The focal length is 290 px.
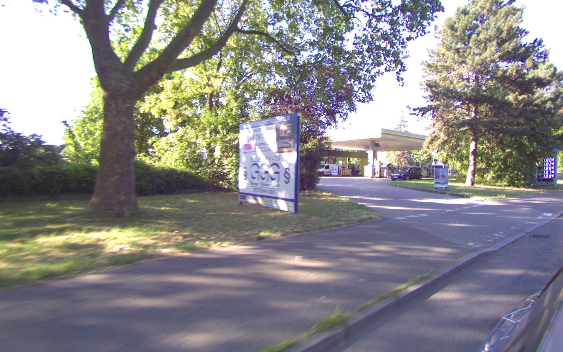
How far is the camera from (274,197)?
9224mm

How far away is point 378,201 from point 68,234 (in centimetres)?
1127

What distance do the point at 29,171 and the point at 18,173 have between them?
43 cm

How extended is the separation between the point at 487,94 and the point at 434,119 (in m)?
5.22

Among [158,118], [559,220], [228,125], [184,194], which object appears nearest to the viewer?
[559,220]

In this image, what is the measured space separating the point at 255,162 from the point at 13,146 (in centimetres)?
1183

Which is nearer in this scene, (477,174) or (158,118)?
(158,118)

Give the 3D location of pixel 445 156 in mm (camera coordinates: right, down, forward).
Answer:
(17246, -1554, 29893)

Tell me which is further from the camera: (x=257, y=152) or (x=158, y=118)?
(x=158, y=118)

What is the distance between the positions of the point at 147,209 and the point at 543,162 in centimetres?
3677

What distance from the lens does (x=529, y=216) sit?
33.7 feet

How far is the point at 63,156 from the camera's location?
13.8 m

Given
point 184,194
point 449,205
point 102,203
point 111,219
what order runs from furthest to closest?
point 184,194 > point 449,205 > point 102,203 > point 111,219

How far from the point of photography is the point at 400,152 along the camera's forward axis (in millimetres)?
57145

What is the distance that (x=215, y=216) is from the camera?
816cm

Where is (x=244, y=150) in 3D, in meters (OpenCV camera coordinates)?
(-1.22, -0.76, 10.57)

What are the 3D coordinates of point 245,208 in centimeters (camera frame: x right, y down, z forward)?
(-110, 117, 991)

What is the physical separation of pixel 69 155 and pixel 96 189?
9.51m

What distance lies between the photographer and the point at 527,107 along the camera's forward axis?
64.7ft

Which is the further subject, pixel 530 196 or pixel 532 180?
pixel 532 180

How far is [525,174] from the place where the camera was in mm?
25934

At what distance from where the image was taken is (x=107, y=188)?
7440 mm

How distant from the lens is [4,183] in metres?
10.9
